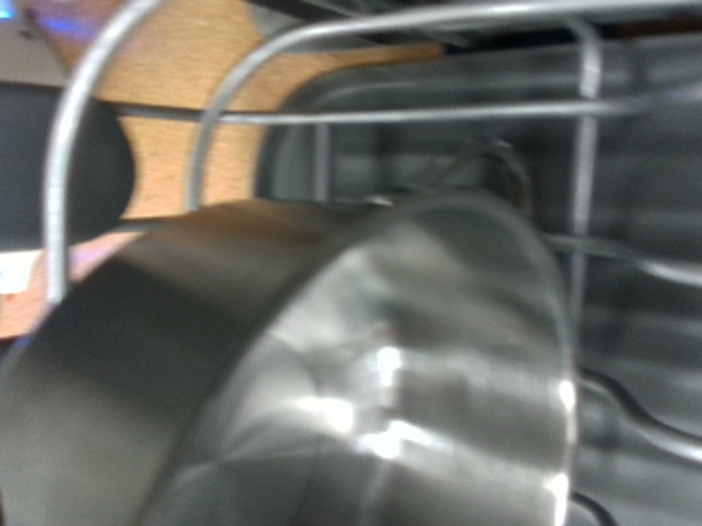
**Question:** Please tell me whether the spot at [209, 327] or the spot at [5, 69] is farther from the camera.
**Answer:** the spot at [5, 69]

**Question:** Please tell me whether the spot at [99, 235] or the spot at [306, 154] is farther from the camera.
**Answer:** the spot at [306, 154]

**Question:** Please tell me whether the spot at [398, 310] or the spot at [334, 73] is farther from the camera.
**Answer:** the spot at [334, 73]

**Question:** Under 9 cm from the camera, the spot at [341, 86]? True or false?
**Answer:** false

**Question:** Estimate the real-world distance between the spot at [99, 235] and the spot at [306, 154]. I need it in cm. Roughly is fine.
**Answer:** about 7 cm

